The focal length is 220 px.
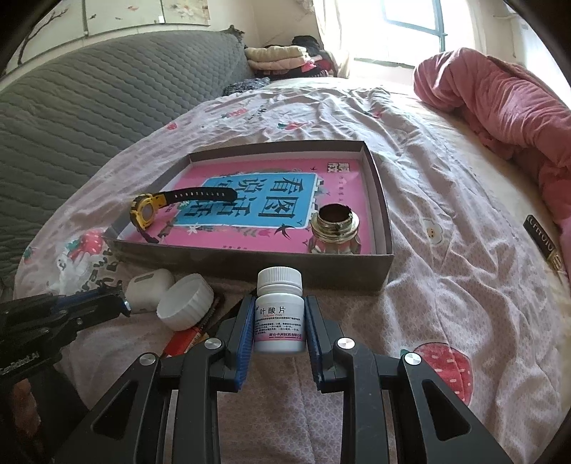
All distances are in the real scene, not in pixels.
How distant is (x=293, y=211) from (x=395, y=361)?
0.586 ft

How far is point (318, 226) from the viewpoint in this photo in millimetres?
162

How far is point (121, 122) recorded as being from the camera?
23.01 inches

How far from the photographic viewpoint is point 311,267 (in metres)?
0.147

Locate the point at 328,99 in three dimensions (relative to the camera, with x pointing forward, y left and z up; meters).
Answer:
(0.533, -0.138, 0.428)

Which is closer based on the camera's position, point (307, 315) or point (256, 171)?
point (307, 315)

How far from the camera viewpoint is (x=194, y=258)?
17.1cm

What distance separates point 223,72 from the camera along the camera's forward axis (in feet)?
3.582

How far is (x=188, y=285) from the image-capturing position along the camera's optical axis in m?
0.163

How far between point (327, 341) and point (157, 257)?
17.4 centimetres

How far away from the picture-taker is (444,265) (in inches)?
6.40

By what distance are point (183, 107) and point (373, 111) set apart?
2.973ft

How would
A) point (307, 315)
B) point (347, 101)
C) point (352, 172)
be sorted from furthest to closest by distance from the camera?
point (347, 101) > point (352, 172) > point (307, 315)

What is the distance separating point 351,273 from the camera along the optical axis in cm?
14.3

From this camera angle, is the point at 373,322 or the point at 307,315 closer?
the point at 307,315

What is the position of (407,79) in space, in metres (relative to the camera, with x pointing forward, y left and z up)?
(1.769, -1.527, 2.014)

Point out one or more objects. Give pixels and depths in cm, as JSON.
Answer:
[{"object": "shallow box", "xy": [200, 259], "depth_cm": 16.9}]

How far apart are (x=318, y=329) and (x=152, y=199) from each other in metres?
0.257
